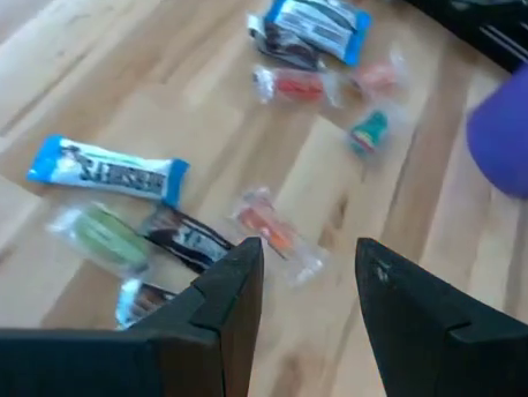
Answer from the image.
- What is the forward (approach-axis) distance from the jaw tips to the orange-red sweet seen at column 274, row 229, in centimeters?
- 16 centimeters
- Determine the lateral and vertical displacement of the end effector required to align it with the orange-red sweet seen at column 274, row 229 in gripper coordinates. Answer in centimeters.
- 1 centimeter to the left / 7 centimeters down
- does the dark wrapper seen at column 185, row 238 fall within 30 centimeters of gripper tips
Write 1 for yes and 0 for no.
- 1
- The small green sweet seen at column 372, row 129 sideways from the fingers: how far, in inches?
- 3 inches to the right
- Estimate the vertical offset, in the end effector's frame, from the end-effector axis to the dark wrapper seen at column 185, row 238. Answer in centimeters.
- 6 centimeters down
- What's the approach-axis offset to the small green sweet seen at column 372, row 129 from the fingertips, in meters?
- 0.23 meters
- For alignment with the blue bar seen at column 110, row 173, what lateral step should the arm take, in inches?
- 5 inches to the left
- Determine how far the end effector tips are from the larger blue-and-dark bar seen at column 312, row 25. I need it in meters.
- 0.28 meters
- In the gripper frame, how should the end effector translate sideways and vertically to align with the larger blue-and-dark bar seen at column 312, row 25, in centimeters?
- 2 centimeters to the right / 8 centimeters up
